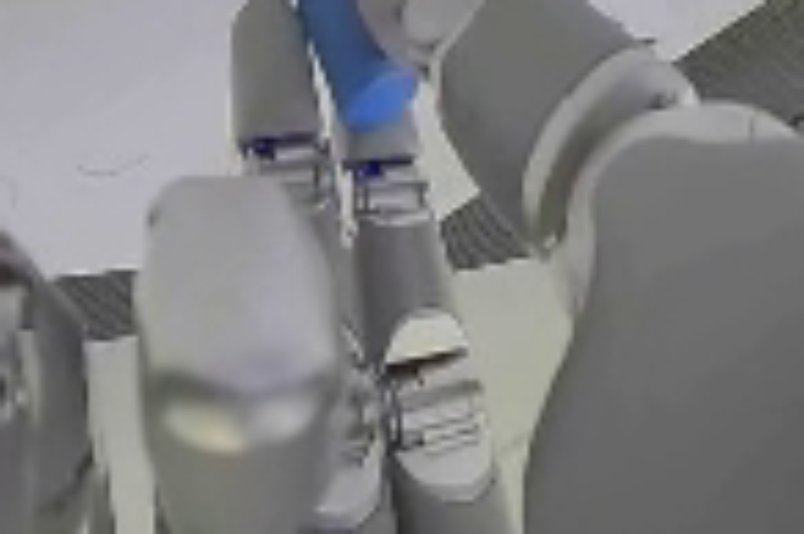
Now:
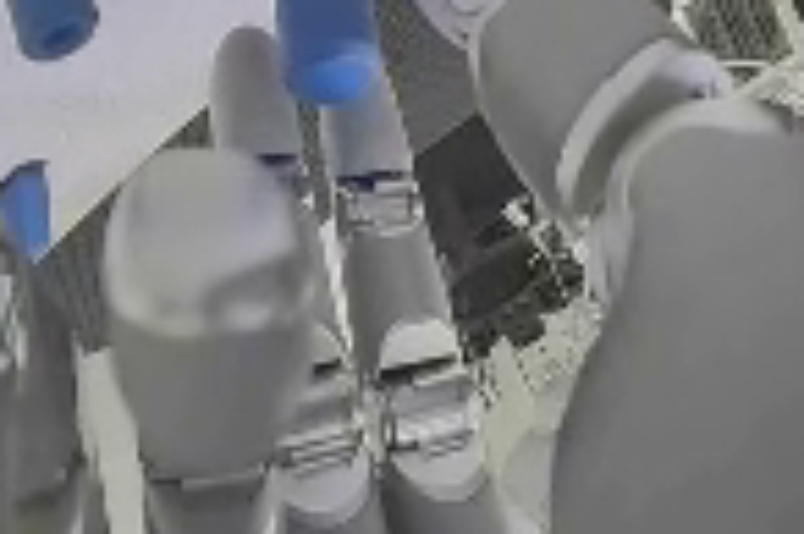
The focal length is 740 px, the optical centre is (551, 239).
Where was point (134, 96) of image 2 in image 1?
[706, 8]
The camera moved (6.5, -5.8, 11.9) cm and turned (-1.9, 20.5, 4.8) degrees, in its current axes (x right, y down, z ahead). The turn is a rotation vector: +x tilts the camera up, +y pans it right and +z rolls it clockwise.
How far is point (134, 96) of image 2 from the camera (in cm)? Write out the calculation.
Match in image 1: (706, 8)
Lens distortion: too large to triangulate
Depth by eye: about 18.7 cm
